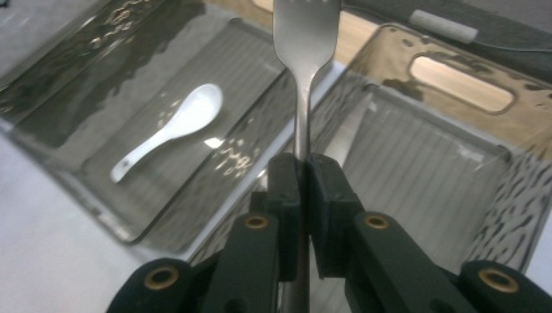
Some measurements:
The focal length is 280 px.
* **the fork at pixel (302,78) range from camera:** 4.9 inches.
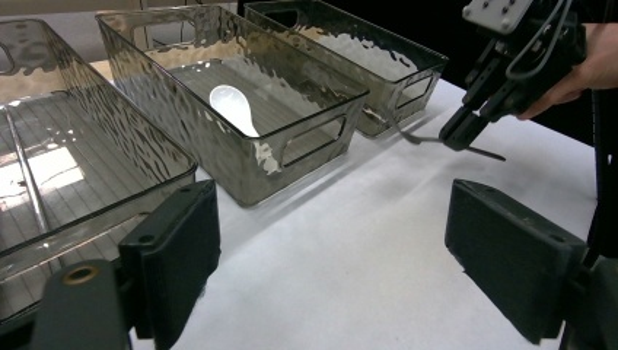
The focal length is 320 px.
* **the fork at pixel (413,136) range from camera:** 16.2 inches.
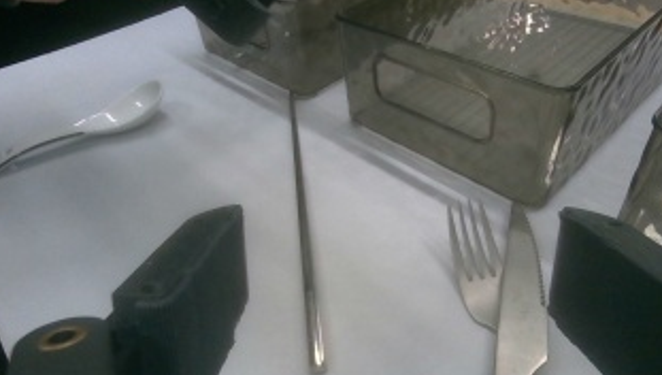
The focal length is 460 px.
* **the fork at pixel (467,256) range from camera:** 9.2 inches.
